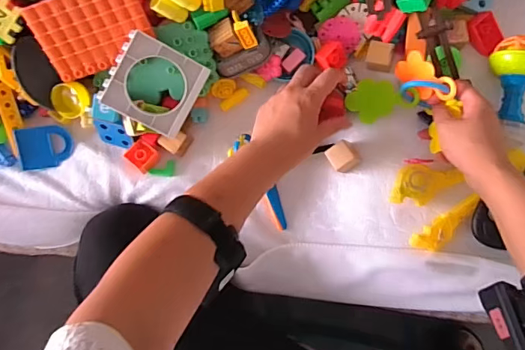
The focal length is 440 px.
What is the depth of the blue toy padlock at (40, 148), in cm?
58.1
